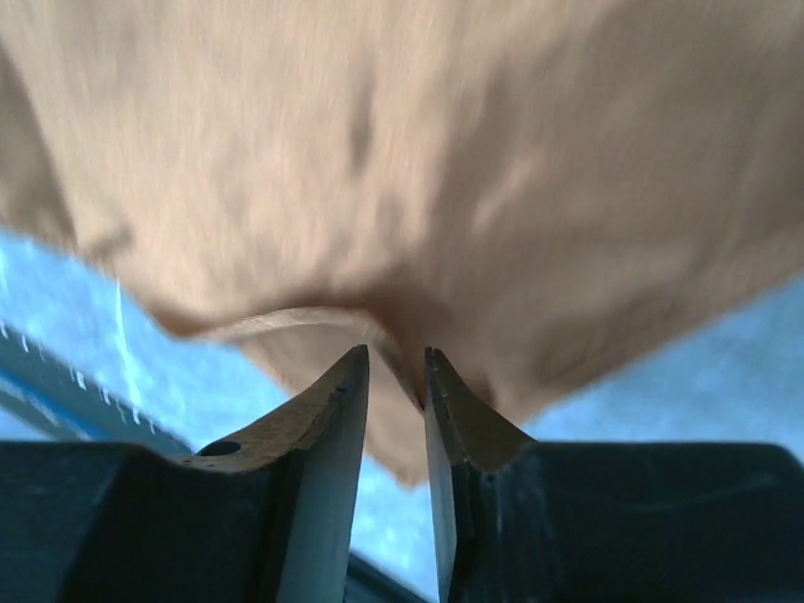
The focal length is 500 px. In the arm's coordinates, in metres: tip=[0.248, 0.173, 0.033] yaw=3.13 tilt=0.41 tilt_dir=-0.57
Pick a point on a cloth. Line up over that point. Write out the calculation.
Cloth: at (529, 187)
Spot straight below the gripper: (414, 324)
Offset right in the picture ≈ 0.030 m
Offset up in the picture ≈ 0.052 m
Picture right, in the arm's axes = (cos(yaw), sin(yaw)) = (cos(3.13), sin(3.13)) = (-1.000, 0.012)
Picture up, in the arm's axes = (-sin(yaw), cos(yaw)) = (-0.012, -1.000)
Move = offset right * picture right + offset up * picture up = 0.030 * (-1.000, 0.012) + 0.052 * (-0.012, -1.000) = (-0.031, -0.052) m
Target = tip + move = (0.248, 0.173) + (-0.031, -0.052) = (0.217, 0.121) m
Length of the move = sqrt((-0.031)^2 + (-0.052)^2) = 0.061 m
Lined up to begin with (within 0.02 m)? 0.061 >= 0.02, so no
